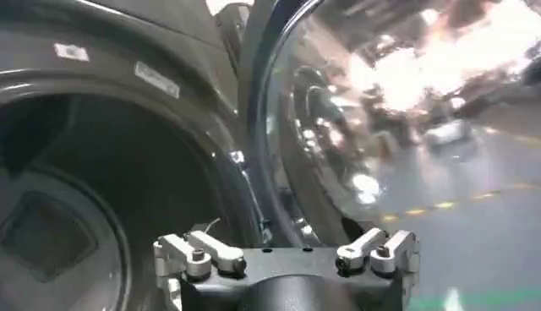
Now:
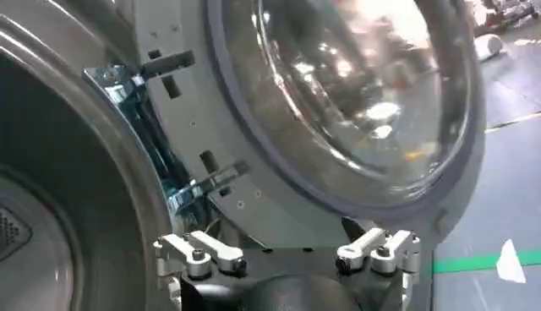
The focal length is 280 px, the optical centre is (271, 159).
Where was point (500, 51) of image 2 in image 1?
[468, 135]
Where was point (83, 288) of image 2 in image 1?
[128, 294]
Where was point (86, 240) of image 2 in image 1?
[139, 255]
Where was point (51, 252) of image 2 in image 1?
[108, 262]
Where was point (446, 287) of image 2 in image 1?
out of view
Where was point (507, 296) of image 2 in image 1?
out of view
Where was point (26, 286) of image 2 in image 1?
[85, 287]
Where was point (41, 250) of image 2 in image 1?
[100, 259]
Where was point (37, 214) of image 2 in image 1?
[103, 230]
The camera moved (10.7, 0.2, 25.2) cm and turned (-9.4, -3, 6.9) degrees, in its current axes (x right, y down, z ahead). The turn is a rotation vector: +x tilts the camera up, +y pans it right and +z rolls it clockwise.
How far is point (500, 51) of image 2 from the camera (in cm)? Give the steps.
Same point in image 1: (468, 135)
Lens distortion: small
With the camera's turn undone = (468, 135) rotated by (9.4, 3, -6.9) degrees = (491, 59)
Disparity in x = 491 - 500 = -9 px, too small to triangulate
Depth by eye ≈ 363.9 cm
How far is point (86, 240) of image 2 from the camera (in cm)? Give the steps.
Same point in image 1: (139, 255)
Lens distortion: small
With the camera's turn undone = (139, 255) rotated by (9.4, 3, -6.9) degrees = (171, 218)
Disparity in x = 171 - 86 = 85 px
Pixels from centre = 171 - 271 = -100 px
Depth = (focal length × move right - pixels from centre × move ahead) / disparity = (280 × 10.7 - (-100) × 25.2) / 85 = (2996 - (-2520)) / 85 = 5516 / 85 = 64.9 cm
